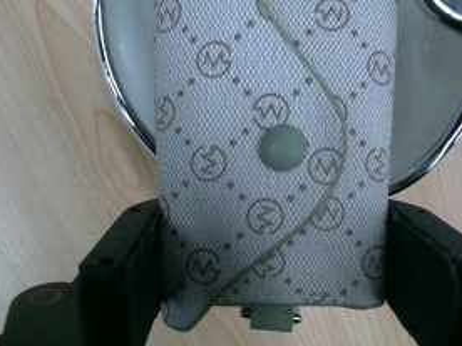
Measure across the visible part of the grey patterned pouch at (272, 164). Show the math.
True size ≈ 5.3 cm
Endpoints: (161, 164), (387, 164)
Size in pixels = 387 - 161 = 226 px
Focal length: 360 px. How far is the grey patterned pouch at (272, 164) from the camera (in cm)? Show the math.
Depth = focal length * true size / size in pixels = 360 * 5.3 / 226 = 8.4 cm
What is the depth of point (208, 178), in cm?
8.4
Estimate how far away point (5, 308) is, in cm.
20.2
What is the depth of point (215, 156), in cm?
8.3
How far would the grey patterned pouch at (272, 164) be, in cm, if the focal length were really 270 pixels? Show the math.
Depth = focal length * true size / size in pixels = 270 * 5.3 / 226 = 6.3 cm
